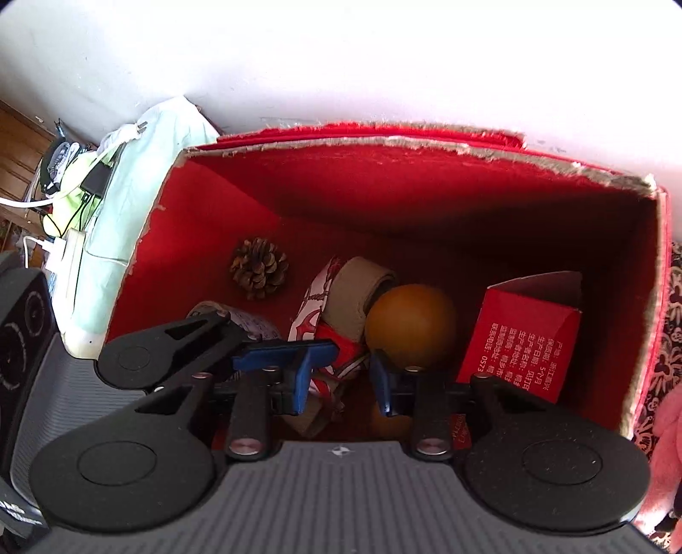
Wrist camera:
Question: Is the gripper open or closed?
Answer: Open

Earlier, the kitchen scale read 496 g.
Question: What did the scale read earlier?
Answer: 496 g

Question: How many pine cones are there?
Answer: One

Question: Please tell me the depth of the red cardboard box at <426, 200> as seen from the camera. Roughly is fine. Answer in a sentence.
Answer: That's 15 cm.

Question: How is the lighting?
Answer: The wall is brightly lit, while the inside of the box is in shadow.

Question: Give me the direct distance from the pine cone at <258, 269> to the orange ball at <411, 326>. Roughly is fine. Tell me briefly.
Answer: Around 17 cm.

